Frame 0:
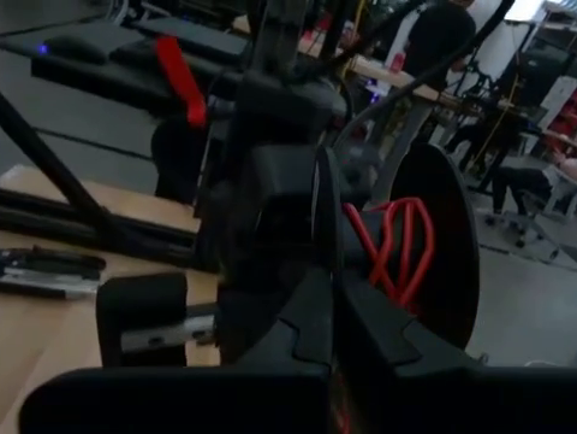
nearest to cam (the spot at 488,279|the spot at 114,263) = the spot at 114,263
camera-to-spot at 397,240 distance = 0.13 m
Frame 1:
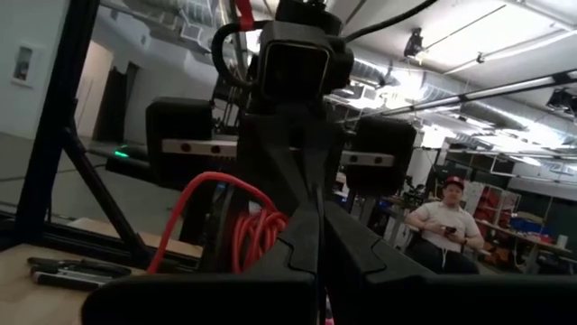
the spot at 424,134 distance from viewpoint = 5.23 m
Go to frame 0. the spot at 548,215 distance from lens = 3.46 m
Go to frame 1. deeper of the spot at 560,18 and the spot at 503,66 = the spot at 503,66
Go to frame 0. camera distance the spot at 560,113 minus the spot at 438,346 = 4.07 m
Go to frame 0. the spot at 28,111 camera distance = 2.57 m
